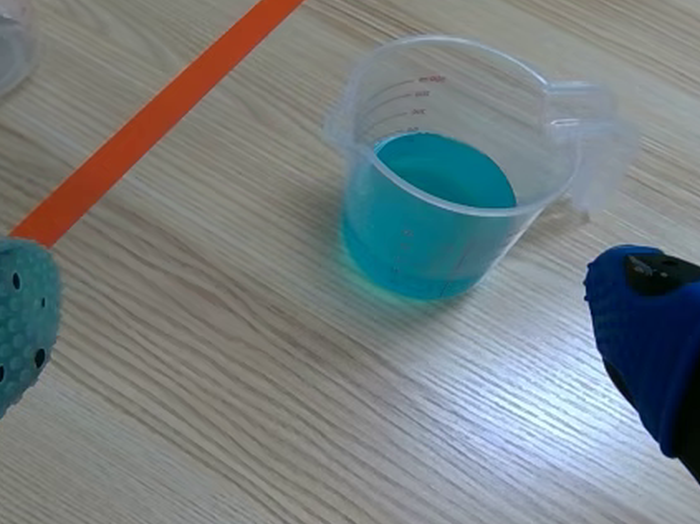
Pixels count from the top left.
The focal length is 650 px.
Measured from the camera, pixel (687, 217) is three hundred forty-six millimetres away.
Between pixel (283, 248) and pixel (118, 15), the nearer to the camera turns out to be pixel (283, 248).
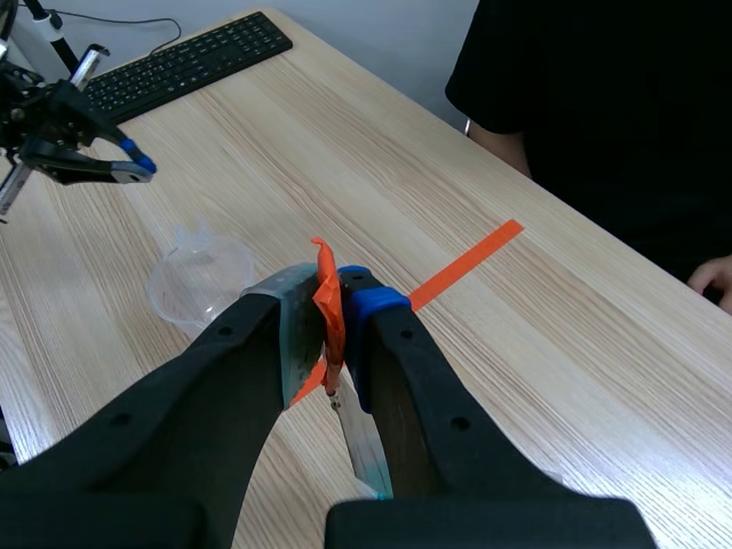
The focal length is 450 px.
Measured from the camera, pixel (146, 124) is six hundred fifty-nine millimetres away.
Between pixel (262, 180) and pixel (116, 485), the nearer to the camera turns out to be pixel (116, 485).
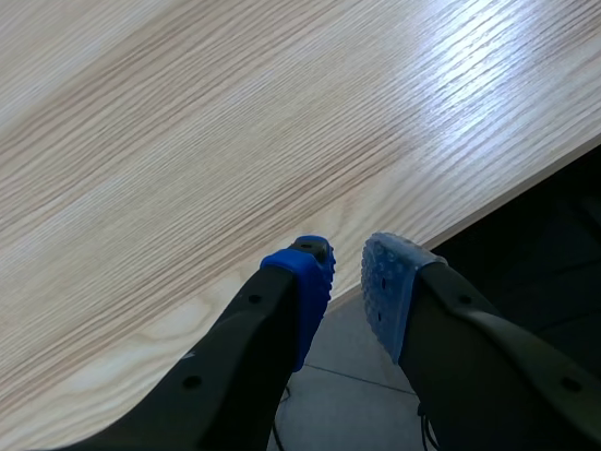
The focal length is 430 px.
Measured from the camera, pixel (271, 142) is two hundred five millimetres away.
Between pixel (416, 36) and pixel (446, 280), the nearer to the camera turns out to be pixel (446, 280).
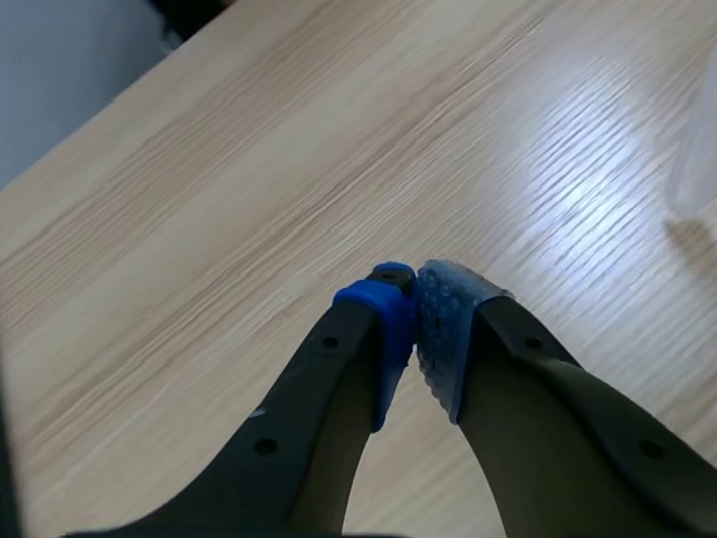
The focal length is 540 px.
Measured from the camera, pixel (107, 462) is two hundred sixty-one millimetres away.
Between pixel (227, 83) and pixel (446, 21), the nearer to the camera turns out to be pixel (446, 21).
